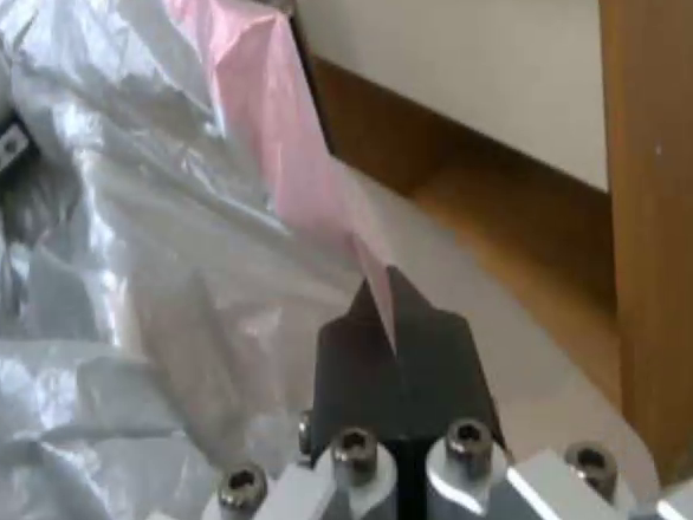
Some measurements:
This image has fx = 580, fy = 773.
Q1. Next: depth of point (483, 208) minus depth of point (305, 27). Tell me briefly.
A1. by 4.2 inches

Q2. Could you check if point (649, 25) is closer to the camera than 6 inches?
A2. No

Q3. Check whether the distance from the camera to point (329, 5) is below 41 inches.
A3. Yes

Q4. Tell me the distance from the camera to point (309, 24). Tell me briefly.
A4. It's about 23.6 inches away.

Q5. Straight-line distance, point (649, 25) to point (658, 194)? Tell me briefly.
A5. That's roughly 3.9 inches.

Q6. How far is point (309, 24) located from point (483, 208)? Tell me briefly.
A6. 10.8 inches or so.

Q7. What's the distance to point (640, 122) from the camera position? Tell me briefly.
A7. 13.5 inches from the camera.

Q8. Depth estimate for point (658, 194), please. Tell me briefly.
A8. Roughly 15.1 inches from the viewpoint.

